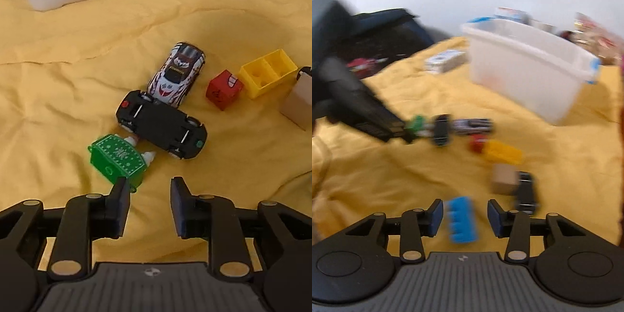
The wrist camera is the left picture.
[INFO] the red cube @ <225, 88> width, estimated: 28 millimeters
